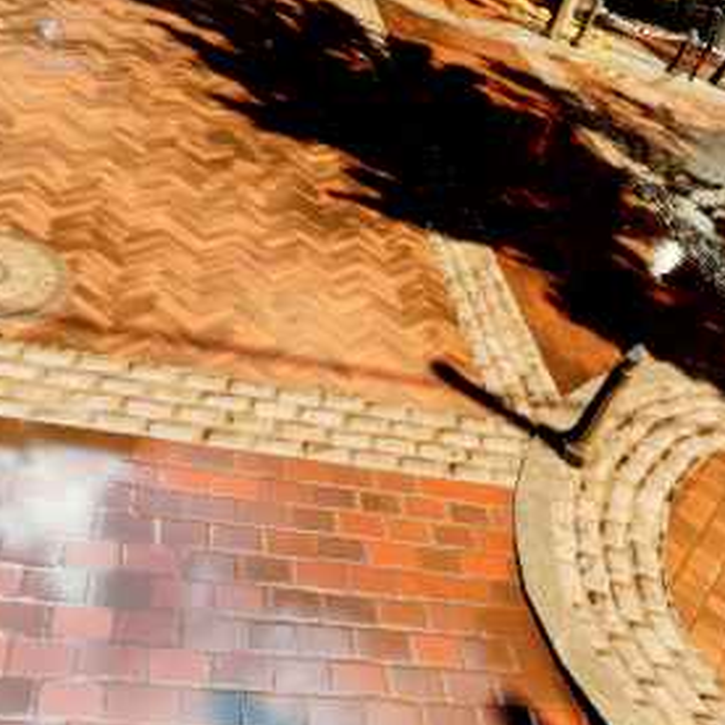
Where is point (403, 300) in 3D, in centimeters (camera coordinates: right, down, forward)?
(30, -46, 631)

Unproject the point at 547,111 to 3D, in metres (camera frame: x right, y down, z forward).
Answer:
(2.56, -3.48, 11.63)

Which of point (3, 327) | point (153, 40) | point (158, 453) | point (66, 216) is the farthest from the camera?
point (153, 40)

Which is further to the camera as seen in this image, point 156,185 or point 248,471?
point 156,185

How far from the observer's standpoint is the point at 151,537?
3.88m

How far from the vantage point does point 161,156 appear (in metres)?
6.97

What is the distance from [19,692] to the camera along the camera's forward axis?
314 centimetres

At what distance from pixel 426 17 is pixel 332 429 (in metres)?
11.0

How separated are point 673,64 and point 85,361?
46.8ft

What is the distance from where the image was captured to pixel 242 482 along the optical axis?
4328 mm

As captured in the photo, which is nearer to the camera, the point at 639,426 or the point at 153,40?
the point at 639,426

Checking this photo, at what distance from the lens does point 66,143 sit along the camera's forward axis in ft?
21.8

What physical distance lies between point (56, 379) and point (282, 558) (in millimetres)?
1587

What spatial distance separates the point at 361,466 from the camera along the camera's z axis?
185 inches

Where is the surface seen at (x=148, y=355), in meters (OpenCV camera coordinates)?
(-1.25, -0.04, 4.90)

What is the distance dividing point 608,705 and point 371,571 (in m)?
1.23

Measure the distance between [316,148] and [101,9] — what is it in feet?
11.0

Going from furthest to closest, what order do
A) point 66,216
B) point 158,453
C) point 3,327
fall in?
point 66,216, point 3,327, point 158,453

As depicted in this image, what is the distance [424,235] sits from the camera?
24.0 ft

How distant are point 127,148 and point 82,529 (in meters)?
4.05

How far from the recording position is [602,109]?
1272 cm

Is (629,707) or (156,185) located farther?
(156,185)

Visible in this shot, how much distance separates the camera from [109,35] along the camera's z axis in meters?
8.79
